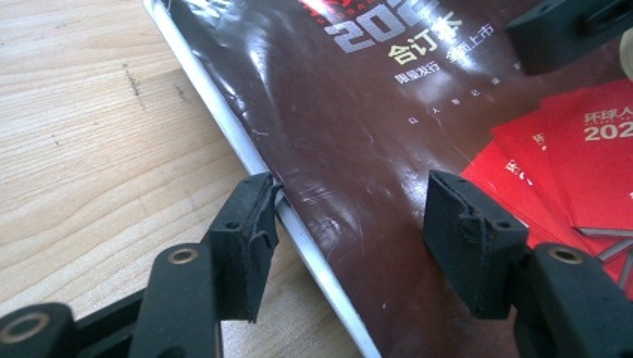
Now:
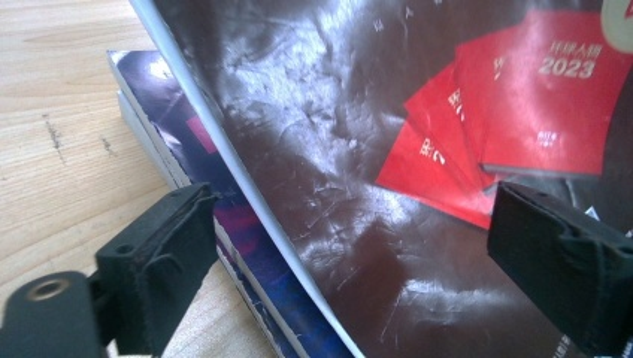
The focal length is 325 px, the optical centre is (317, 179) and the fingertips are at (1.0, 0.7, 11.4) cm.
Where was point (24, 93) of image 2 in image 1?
[105, 44]
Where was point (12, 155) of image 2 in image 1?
[101, 102]
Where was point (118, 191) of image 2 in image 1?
[194, 136]
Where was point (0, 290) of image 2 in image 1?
[101, 221]
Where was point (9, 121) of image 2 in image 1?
[95, 71]
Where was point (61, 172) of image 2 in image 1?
[143, 117]
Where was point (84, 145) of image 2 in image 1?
[160, 92]
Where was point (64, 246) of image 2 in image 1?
[151, 186]
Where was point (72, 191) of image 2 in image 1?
[153, 135]
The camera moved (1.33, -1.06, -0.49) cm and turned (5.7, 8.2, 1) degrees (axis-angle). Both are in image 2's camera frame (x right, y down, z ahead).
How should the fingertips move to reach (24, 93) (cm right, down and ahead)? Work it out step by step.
In image 1: (105, 44)
Lens distortion: small
Without the rotation = (105, 44) rotated by (-5.7, -8.2, -1) degrees = (39, 72)
Shift in y = 72 - 93 = -21 px
Pixels from centre = 72 - 179 = -107 px
Depth = (focal length * move down - pixels from centre * move ahead) / shift = (325 * (-1.06) - (-107) * (-0.49)) / (-21) = (-344.5 - 52.43) / (-21) = -396.93 / (-21) = 18.9 cm
Right of the camera: about -17.2 cm
Down from the camera: about -5.1 cm
From the fingertips = (right, down, depth) - fingertips = (-17.2, -5.1, 18.9) - (1.0, 0.7, 11.4) = (-18.2, -5.8, 7.5) cm
Between the fingers? no
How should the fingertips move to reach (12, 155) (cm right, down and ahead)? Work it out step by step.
In image 1: (101, 102)
Lens distortion: small
Without the rotation = (101, 102) rotated by (-5.7, -8.2, -1) degrees = (30, 133)
Shift in y = 133 - 155 = -22 px
Pixels from centre = 133 - 179 = -46 px
Depth = (focal length * move down - pixels from centre * move ahead) / shift = (325 * (-1.06) - (-46) * (-0.49)) / (-22) = (-344.5 - 22.54) / (-22) = -367.04 / (-22) = 16.7 cm
Right of the camera = (x - centre x) * depth / focal length = (12 - 317) * 16.7 / 325 = -15.7 cm
Down from the camera = (y - centre y) * depth / focal length = (155 - 179) * 16.7 / 325 = -1.2 cm
From the fingertips = (right, down, depth) - fingertips = (-15.7, -1.2, 16.7) - (1.0, 0.7, 11.4) = (-16.7, -1.9, 5.3) cm
Between the fingers? no
